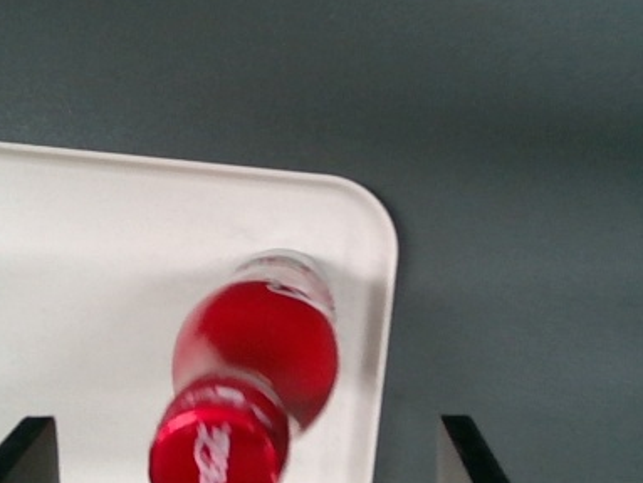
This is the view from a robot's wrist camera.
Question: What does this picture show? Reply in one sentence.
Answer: It shows a red-capped bottle with a red body near the corner of an off-white tray on a dark grey surface, with the tips of a gripper visible at the bottom.

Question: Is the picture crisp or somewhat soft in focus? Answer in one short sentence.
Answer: The picture is somewhat soft and slightly blurry.

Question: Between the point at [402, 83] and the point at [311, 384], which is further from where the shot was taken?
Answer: point at [402, 83]

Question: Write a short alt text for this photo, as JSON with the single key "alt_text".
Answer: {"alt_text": "A red bottle with a red cap near the rounded corner of a white tray on a dark grey surface, with gripper fingers at the bottom edge."}

